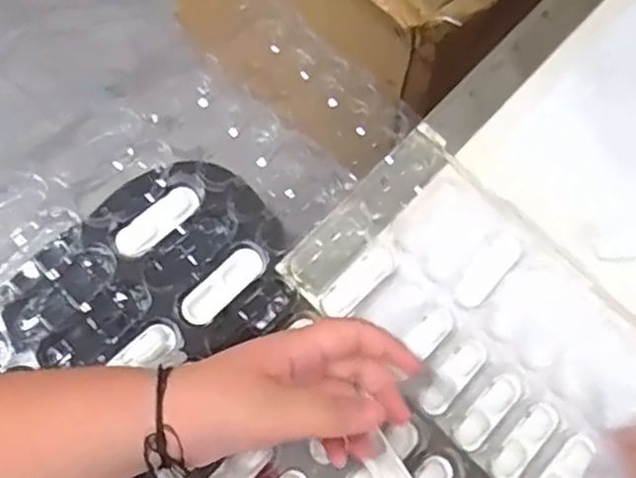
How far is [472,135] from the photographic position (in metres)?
0.537

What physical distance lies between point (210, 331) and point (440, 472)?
177 mm

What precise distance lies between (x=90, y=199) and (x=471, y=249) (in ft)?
0.887

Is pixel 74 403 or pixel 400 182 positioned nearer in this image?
pixel 74 403

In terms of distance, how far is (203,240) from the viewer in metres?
0.454

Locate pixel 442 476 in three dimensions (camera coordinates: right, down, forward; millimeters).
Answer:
(82, 156, 442)

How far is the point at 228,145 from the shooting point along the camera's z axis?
0.479m

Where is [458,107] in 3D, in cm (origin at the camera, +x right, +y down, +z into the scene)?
(11.3, -10.6, 54.1)

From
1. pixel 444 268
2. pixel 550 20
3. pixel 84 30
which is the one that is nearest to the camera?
pixel 444 268

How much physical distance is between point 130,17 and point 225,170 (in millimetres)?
917

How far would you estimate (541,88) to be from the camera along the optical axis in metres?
0.542

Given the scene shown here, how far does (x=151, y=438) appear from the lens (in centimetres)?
34.3

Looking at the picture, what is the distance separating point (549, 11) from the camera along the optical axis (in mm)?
565

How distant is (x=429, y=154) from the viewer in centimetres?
50.8

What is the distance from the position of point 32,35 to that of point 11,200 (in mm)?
934

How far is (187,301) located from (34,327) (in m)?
0.093

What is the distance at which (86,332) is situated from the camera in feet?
1.364

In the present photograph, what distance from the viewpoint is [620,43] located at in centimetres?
54.6

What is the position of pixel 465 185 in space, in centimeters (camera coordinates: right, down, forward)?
(11.3, -4.1, 51.6)

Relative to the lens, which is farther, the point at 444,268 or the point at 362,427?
the point at 444,268

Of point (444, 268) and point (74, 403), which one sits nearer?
point (74, 403)

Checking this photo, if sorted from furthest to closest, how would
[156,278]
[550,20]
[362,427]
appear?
1. [550,20]
2. [156,278]
3. [362,427]

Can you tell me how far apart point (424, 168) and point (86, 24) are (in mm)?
961
